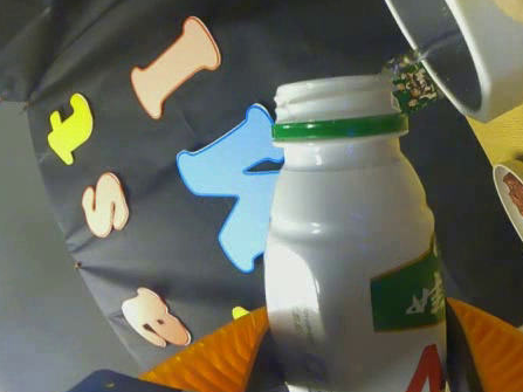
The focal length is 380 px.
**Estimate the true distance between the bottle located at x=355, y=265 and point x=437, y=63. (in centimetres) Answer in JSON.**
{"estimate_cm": 8.3}

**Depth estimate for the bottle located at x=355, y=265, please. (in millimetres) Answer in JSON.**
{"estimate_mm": 93}

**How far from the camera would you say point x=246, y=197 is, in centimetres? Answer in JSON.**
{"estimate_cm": 91.6}

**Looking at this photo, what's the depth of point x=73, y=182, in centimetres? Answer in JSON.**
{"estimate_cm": 119.3}

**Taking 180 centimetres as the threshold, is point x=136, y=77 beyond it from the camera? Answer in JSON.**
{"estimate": false}

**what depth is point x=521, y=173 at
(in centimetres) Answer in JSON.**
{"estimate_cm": 29.0}

